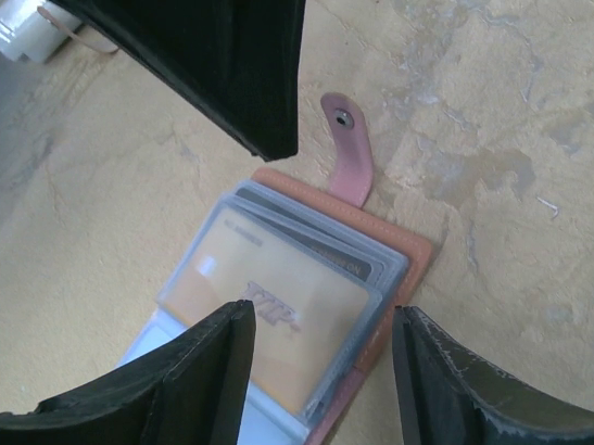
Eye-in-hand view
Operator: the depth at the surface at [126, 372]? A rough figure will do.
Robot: around 9 centimetres
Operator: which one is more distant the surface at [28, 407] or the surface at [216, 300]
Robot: the surface at [28, 407]
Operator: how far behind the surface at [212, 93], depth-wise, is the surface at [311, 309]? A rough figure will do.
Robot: around 4 centimetres
